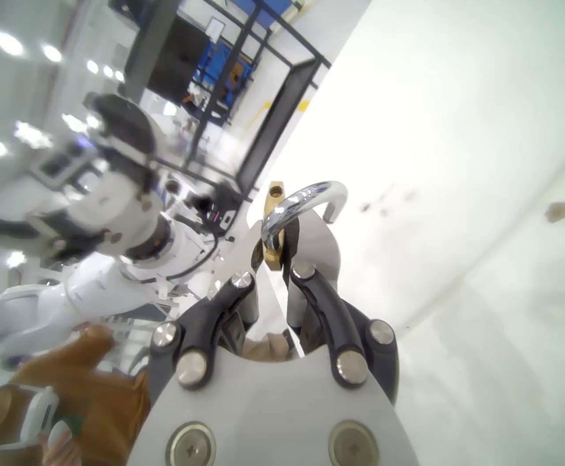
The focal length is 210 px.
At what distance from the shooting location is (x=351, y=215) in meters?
0.245

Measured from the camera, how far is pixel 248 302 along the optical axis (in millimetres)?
82

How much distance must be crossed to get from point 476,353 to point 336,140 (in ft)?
0.937

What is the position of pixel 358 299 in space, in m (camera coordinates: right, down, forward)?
(0.076, 0.073, 0.205)

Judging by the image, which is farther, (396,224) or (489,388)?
(396,224)

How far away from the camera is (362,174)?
0.252m

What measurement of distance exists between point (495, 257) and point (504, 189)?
49 mm

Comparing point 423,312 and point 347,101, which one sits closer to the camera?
point 423,312

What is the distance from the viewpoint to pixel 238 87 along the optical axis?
3.736m

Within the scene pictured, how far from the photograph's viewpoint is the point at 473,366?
12.5cm

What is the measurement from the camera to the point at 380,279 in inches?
7.62

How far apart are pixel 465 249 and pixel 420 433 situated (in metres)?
0.132

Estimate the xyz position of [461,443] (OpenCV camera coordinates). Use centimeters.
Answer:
(11.2, 13.6, 11.4)

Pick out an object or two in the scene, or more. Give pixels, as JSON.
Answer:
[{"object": "padlock", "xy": [287, 200]}]

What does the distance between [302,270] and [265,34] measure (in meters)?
4.652

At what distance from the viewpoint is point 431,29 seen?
0.767ft

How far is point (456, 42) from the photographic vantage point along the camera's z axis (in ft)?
0.660

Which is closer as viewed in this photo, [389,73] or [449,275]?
[449,275]
